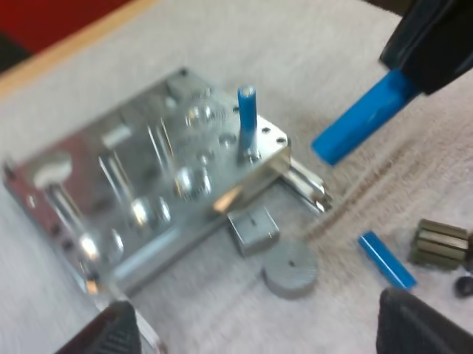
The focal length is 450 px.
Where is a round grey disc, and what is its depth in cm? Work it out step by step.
Position in the image: (290, 263)
Edge pixels: (289, 240), (289, 298)
Size in pixels = 298 - 240 = 58 px
Physical size: about 5.2 cm
Distance from the camera = focal length * physical size / size in pixels = 450 * 5.2 / 58 = 40.3 cm
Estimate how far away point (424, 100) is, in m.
0.56
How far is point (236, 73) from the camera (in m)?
0.62
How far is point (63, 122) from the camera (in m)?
0.58
